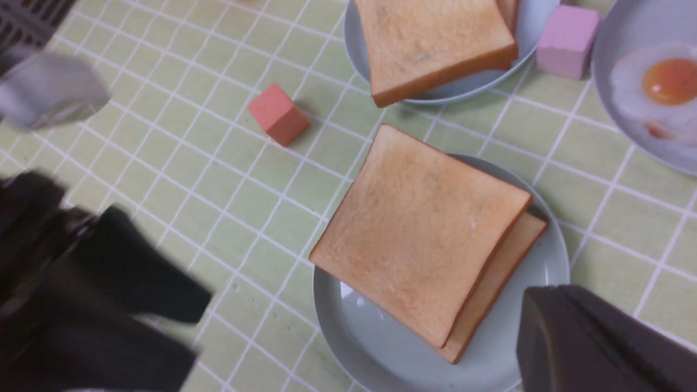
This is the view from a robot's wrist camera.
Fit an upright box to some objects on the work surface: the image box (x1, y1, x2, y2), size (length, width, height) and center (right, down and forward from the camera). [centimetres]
pink cube: [536, 5, 602, 79], [4.0, 3.6, 3.6], [16.6, -11.2, 37.2] cm
pink cube: [248, 83, 310, 147], [3.8, 3.5, 3.5], [-6.2, -7.3, 45.7] cm

